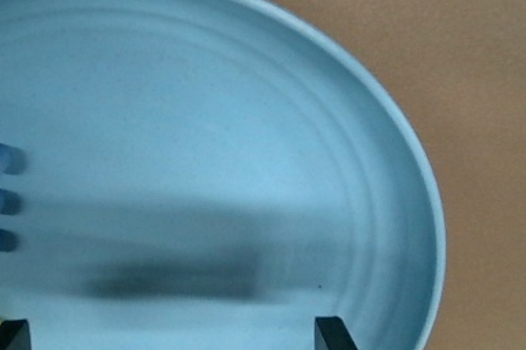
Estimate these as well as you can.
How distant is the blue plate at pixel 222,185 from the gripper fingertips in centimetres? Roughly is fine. 5
